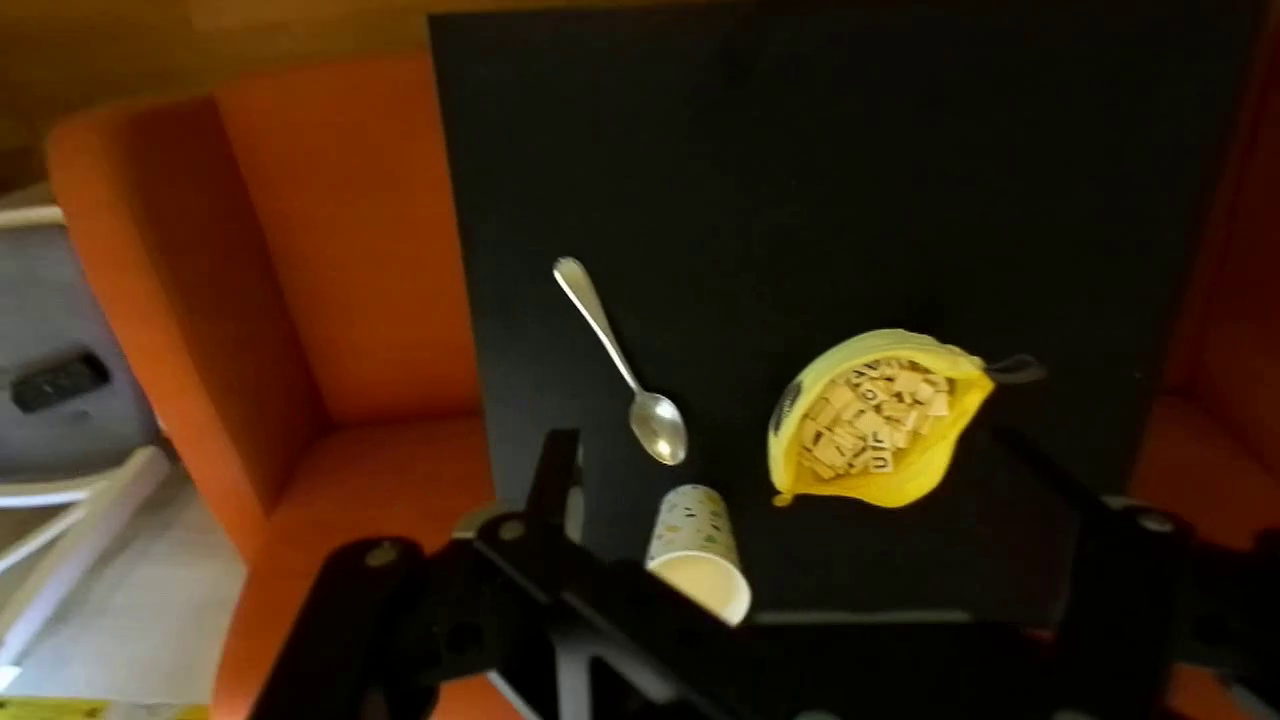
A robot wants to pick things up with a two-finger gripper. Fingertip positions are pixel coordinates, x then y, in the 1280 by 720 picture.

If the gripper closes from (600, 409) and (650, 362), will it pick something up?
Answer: No

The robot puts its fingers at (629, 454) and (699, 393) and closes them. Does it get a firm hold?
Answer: Yes

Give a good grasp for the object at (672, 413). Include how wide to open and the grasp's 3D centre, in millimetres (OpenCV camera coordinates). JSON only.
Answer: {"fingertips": [[636, 445], [690, 402]], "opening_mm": 62, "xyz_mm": [17, 50, 620]}

